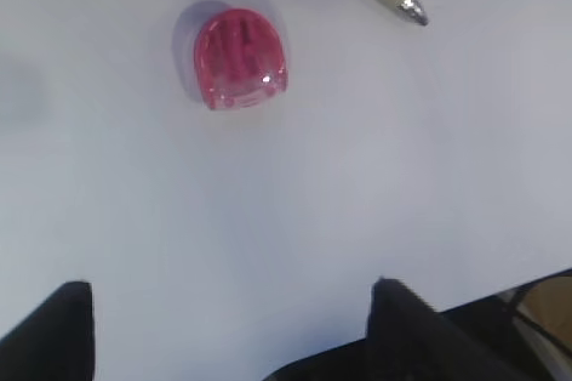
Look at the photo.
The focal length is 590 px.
jaw tips to the sharpener at (x=240, y=57) forward along the tool axis: 14 centimeters
gripper-frame in-plane gripper move to the sharpener at (x=240, y=57): right by 0 centimeters, up by 3 centimeters
